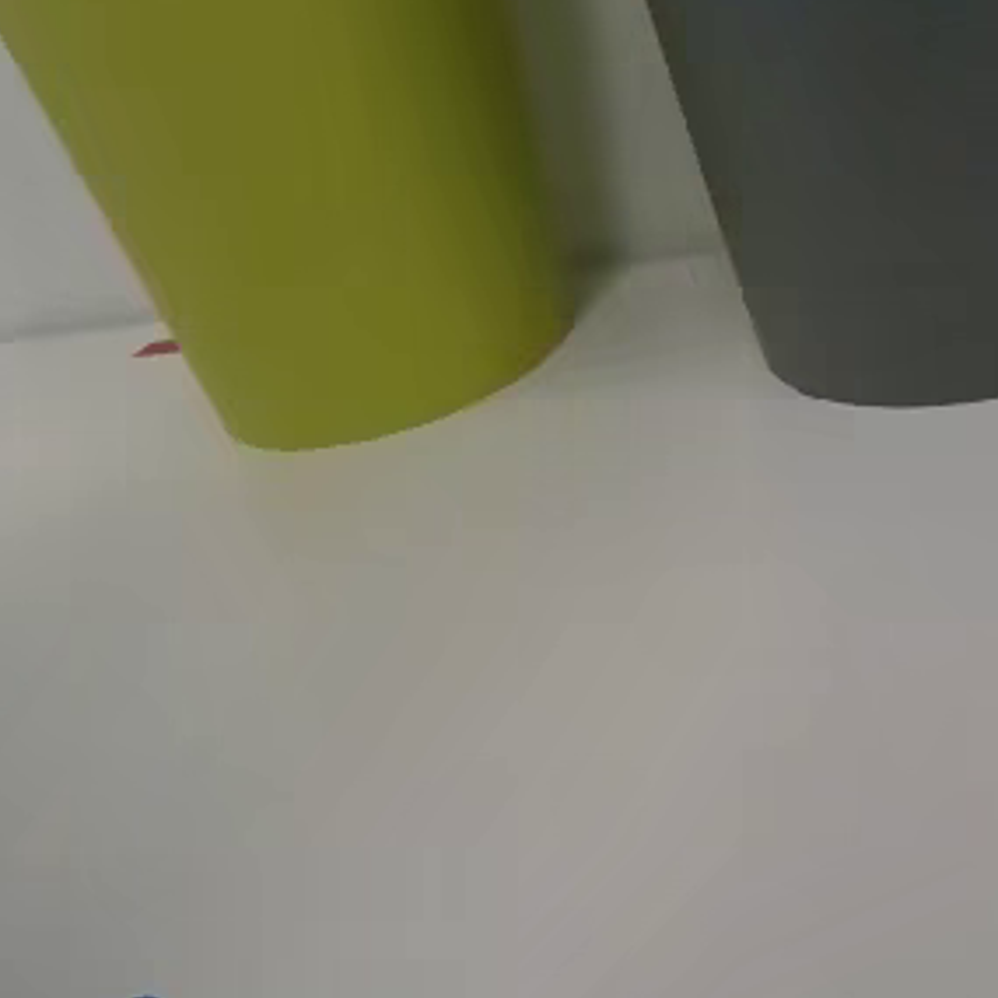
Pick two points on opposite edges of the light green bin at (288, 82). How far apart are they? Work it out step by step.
Physical size ≈ 16.8 cm
Edge pixels: (74, 160), (514, 31)
Apparent size = sqrt((514 - 74)^2 + (160 - 31)^2) = 459 px
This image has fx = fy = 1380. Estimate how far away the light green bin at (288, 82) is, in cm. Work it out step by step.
Distance from the camera = focal length * physical size / apparent size = 1380 * 16.8 / 459 = 50.5 cm
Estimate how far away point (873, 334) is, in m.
0.447
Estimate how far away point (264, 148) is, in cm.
47.7
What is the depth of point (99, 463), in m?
0.595
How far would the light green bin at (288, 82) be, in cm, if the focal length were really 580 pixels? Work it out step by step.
Distance from the camera = focal length * physical size / apparent size = 580 * 16.8 / 459 = 21.2 cm
